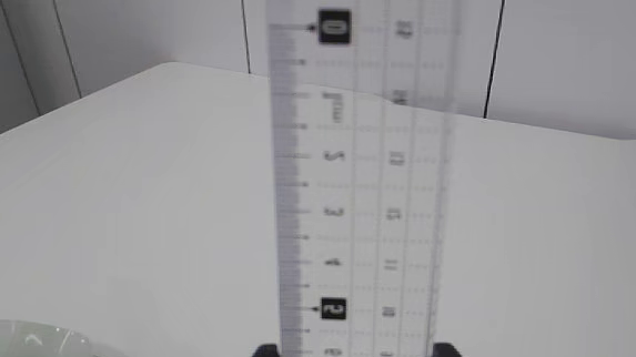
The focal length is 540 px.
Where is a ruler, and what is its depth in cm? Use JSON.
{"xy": [363, 69], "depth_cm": 8.8}
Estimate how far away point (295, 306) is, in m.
0.10
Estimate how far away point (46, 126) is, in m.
0.76
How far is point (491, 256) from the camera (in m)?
0.52
